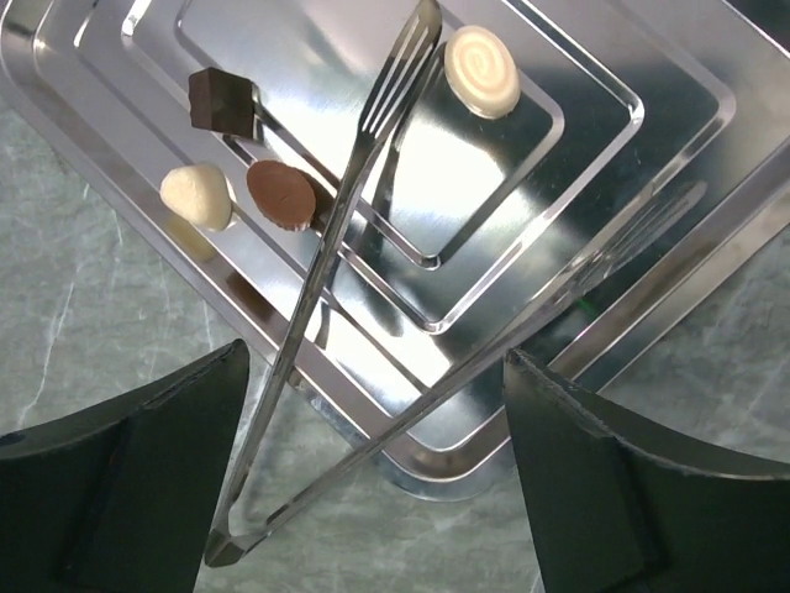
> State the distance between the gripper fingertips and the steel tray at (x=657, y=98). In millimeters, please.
roughly 155 mm
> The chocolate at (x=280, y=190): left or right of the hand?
left
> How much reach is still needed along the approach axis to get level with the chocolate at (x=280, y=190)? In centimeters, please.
roughly 9.2 cm
